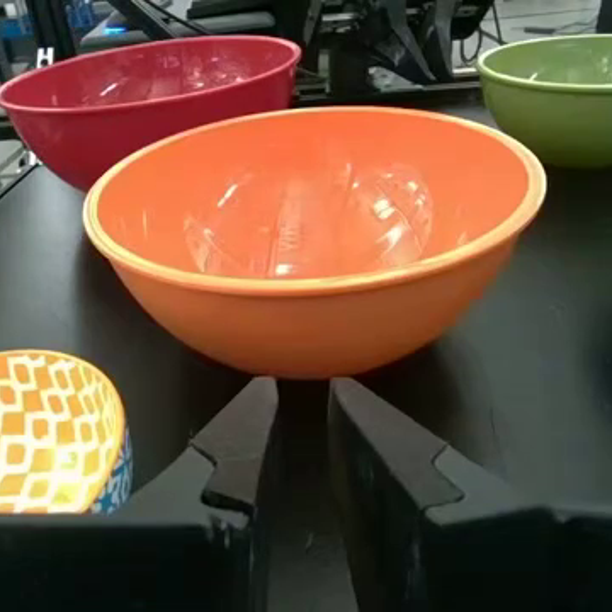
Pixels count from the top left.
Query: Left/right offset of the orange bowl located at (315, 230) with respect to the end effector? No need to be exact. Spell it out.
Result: right by four centimetres
